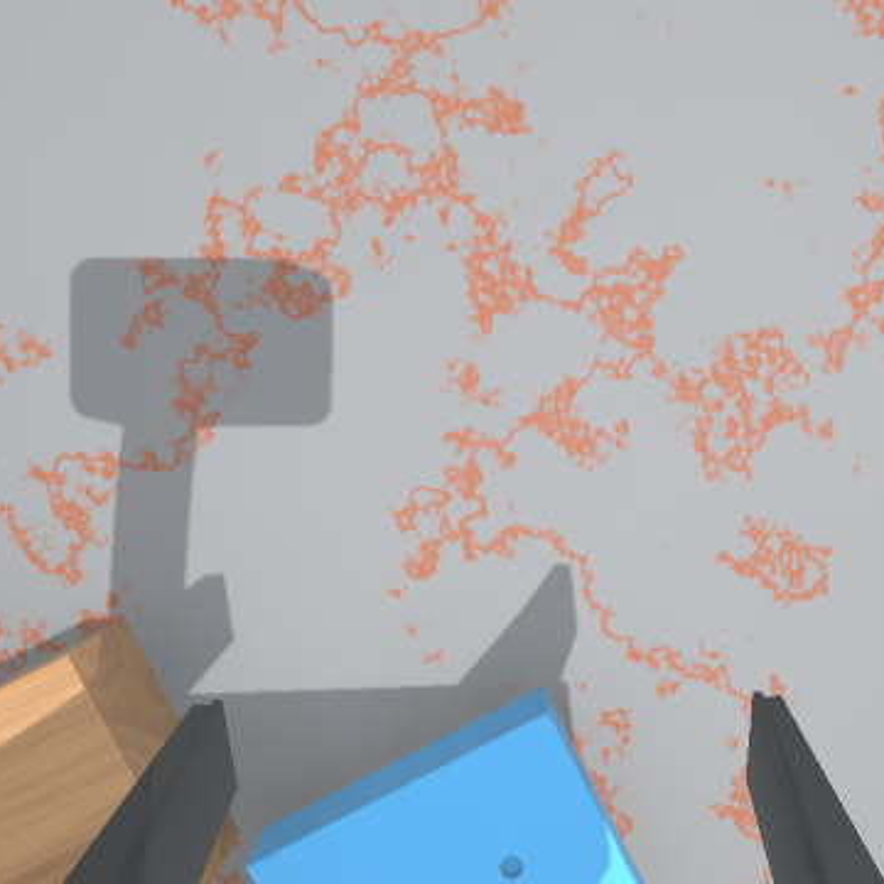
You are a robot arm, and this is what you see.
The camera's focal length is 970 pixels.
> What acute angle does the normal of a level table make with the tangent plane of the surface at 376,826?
~90 deg.
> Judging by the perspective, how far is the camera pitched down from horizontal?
~86 deg.
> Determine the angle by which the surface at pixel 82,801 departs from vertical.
~90 deg.
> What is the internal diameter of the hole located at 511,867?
~0.2 inches.
